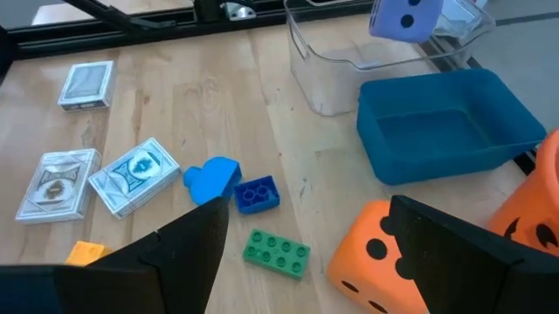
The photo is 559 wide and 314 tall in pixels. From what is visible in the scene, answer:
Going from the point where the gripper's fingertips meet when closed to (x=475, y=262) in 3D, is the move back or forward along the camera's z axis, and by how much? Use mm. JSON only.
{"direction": "back", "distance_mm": 45}

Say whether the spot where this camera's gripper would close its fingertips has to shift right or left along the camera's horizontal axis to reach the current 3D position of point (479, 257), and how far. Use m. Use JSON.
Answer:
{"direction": "right", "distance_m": 0.034}

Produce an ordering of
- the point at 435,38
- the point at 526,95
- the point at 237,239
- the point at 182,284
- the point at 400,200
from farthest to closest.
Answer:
the point at 526,95
the point at 435,38
the point at 237,239
the point at 400,200
the point at 182,284

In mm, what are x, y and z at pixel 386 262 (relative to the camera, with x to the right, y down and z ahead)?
(84, 81, 222)

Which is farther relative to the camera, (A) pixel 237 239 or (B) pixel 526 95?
(B) pixel 526 95

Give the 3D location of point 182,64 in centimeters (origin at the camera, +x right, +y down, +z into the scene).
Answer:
(-17.0, -16.4, 48.6)

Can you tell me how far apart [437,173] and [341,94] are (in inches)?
6.08

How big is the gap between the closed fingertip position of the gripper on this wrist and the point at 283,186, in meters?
0.24

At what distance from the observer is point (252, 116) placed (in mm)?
417

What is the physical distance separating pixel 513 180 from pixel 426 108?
14.2cm

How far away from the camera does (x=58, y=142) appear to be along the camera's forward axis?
15.49 inches

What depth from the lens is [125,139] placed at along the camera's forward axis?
1.301 feet

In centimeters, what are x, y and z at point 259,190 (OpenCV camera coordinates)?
(-2.4, 3.6, 32.8)

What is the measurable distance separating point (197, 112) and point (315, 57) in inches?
7.73

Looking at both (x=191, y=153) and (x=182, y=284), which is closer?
(x=182, y=284)

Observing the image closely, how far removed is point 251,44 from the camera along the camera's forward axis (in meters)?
0.52

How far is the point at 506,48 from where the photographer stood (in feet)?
6.23

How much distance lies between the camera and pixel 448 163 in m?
0.31

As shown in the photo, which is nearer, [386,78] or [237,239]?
[237,239]

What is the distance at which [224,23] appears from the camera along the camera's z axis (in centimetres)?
52.7

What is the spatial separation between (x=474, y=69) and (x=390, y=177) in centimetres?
19.2

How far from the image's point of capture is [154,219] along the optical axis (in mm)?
328

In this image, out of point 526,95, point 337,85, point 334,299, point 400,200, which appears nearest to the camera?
point 400,200

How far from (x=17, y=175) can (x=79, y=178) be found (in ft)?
0.34

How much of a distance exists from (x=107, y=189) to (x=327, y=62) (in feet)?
0.98

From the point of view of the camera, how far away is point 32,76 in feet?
1.56

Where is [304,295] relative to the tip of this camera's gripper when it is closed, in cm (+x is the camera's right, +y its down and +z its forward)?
(1.3, 11.8, 17.2)
